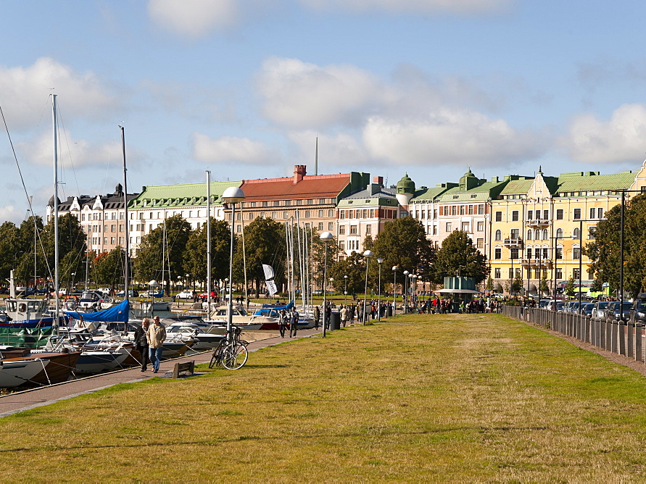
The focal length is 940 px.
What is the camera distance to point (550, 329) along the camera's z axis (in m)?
52.1

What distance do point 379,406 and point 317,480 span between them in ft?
22.7

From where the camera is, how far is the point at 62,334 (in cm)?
4794

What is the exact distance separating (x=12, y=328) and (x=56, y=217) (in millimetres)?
8749

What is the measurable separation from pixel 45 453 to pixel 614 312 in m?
48.0

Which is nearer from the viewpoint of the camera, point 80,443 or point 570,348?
point 80,443

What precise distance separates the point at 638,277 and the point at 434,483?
68828 mm

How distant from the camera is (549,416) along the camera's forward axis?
17.2 metres

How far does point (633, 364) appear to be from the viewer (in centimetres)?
2719

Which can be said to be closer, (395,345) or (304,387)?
(304,387)

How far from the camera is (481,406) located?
60.9ft

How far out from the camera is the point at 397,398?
800 inches

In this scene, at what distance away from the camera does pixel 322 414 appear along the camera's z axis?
1802cm

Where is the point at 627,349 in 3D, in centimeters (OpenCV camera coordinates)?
(969, 343, 2993)

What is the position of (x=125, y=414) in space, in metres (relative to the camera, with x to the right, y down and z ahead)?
(-3.88, 3.37, 18.30)

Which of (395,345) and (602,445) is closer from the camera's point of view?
(602,445)

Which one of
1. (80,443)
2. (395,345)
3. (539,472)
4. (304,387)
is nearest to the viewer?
(539,472)

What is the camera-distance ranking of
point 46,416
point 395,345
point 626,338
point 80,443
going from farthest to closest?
point 395,345, point 626,338, point 46,416, point 80,443

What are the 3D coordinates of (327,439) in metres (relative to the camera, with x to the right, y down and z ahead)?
(0.07, 3.21, 15.20)

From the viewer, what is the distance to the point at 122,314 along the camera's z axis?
1906 inches

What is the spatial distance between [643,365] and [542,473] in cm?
1564

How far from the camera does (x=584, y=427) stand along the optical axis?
16.0m

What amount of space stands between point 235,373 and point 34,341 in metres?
23.9
